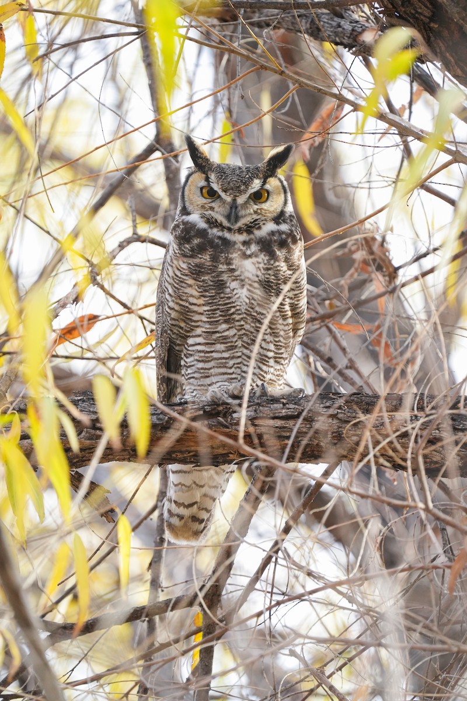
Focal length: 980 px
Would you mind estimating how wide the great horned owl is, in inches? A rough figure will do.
About 8 inches.

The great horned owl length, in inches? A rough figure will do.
I'd say 19 inches.

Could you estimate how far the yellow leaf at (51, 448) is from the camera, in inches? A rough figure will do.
I'd say 31 inches.

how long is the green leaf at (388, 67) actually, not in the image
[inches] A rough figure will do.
My estimate is 4 inches.

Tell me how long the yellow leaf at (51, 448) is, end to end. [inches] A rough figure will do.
I'd guess 4 inches.

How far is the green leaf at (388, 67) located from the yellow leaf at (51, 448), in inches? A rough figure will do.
It comes to 17 inches.

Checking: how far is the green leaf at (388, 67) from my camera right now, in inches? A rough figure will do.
Maybe 32 inches.

